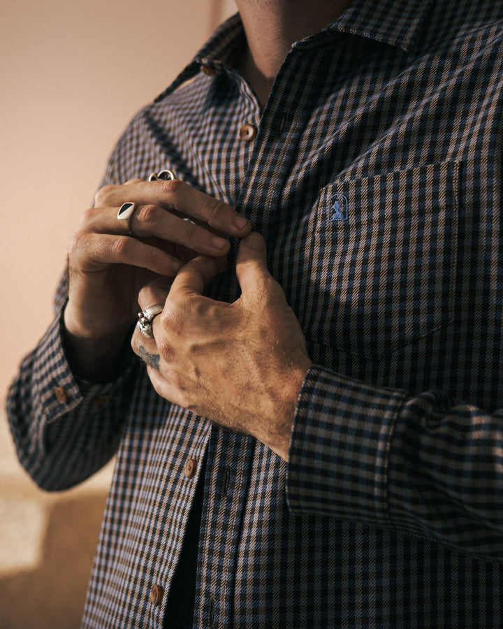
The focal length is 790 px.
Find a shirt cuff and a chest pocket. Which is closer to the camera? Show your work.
Shirt cuff: pixel (341, 449), depth ≈ 52.5 cm
Chest pocket: pixel (383, 260), depth ≈ 59.2 cm
Compare the depths: 52.5 < 59.2
Answer: shirt cuff
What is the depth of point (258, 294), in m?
0.583
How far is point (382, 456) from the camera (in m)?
0.513
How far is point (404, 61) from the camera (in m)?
0.634
